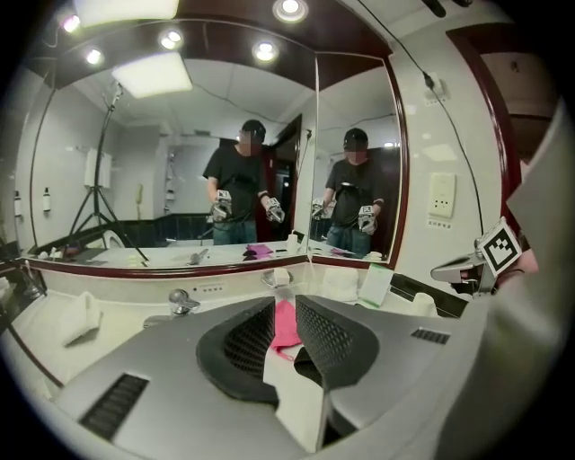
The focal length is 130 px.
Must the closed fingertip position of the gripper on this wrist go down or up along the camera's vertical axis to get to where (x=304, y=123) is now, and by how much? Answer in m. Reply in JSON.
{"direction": "up", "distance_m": 0.941}

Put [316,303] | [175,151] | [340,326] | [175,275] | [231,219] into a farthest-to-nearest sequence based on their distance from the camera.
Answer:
[175,151]
[231,219]
[175,275]
[316,303]
[340,326]

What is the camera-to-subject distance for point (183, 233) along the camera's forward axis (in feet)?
6.617

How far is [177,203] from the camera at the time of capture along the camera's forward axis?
1.821m

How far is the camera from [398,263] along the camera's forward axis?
1.486 feet

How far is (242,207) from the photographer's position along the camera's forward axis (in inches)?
37.81

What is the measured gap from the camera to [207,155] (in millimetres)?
1849

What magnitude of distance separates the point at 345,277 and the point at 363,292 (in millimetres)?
95

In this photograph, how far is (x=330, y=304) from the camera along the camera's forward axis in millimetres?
87

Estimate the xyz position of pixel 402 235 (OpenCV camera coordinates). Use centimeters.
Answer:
(47.0, 3.2, 43.9)

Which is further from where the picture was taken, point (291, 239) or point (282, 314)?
point (291, 239)

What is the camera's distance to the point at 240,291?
43.3 cm

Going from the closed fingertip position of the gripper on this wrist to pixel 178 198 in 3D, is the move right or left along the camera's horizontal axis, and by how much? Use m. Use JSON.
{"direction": "left", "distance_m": 1.695}

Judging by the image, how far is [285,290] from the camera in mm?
501

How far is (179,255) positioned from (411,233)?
1163mm

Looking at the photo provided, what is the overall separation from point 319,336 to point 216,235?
1062 mm

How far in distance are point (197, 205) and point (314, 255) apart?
2211mm

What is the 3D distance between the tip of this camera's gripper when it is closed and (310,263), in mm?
445

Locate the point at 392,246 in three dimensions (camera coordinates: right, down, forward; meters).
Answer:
(0.435, 0.077, 0.463)

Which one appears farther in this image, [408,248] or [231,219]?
[231,219]

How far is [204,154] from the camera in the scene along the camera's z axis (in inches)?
71.80

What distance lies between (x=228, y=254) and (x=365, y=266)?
72.8cm

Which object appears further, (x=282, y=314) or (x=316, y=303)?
(x=282, y=314)

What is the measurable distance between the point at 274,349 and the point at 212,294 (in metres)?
0.266

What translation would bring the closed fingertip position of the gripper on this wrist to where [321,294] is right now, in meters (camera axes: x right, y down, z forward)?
(0.124, 0.187, 0.341)

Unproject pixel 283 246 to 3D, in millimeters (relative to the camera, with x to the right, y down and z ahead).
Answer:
(-9, 141, 1005)

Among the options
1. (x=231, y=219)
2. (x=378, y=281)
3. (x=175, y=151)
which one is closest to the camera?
(x=378, y=281)
